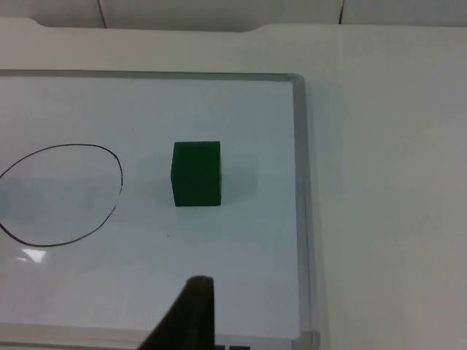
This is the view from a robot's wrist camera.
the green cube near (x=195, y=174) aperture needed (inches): 2
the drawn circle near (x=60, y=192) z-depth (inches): 19
